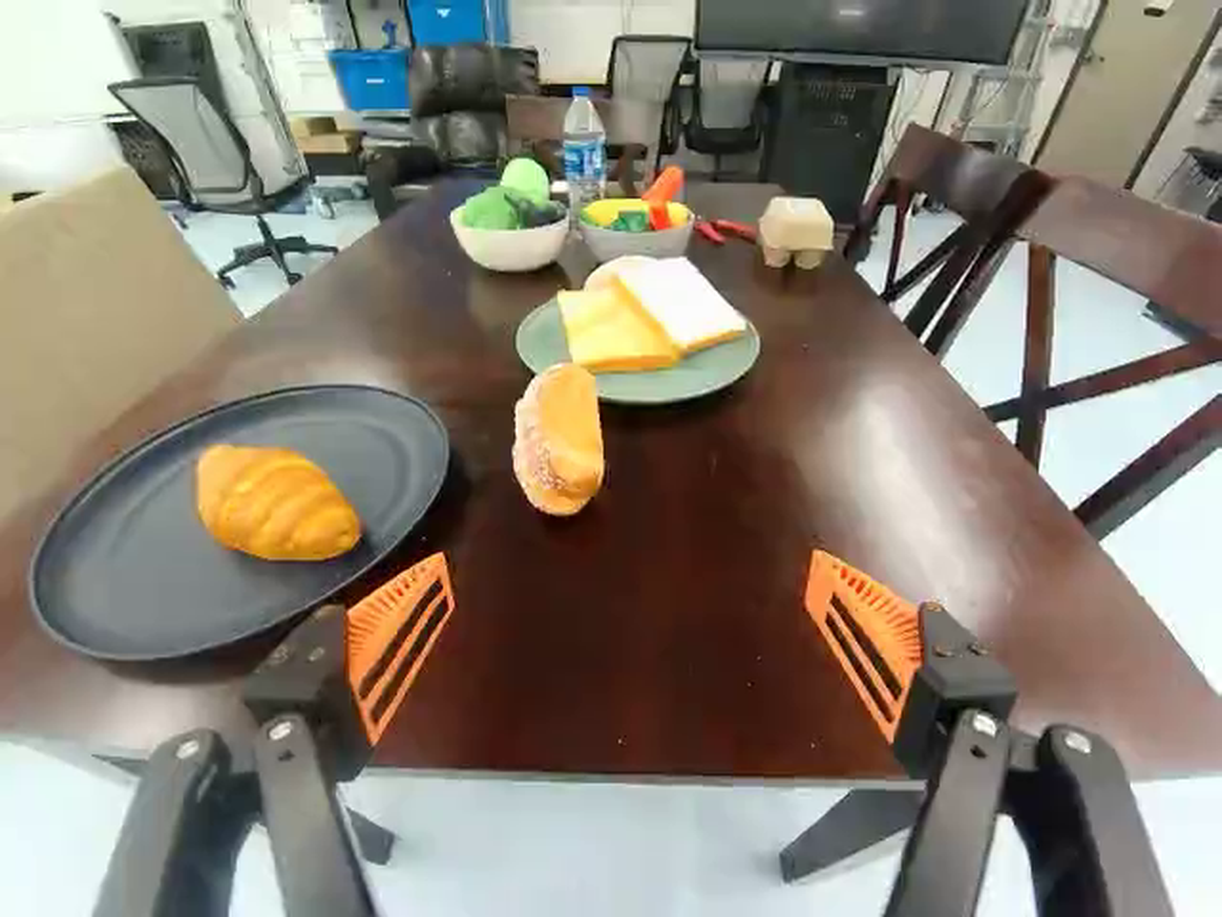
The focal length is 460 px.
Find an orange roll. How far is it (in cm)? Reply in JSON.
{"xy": [560, 444], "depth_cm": 29.5}
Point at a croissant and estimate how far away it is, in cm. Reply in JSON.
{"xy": [279, 503], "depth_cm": 25.1}
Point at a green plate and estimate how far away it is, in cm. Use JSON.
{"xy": [705, 373], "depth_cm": 44.8}
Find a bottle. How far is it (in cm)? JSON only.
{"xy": [583, 151], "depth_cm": 61.5}
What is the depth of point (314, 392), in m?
0.404
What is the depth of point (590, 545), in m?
0.305
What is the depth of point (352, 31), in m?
2.853
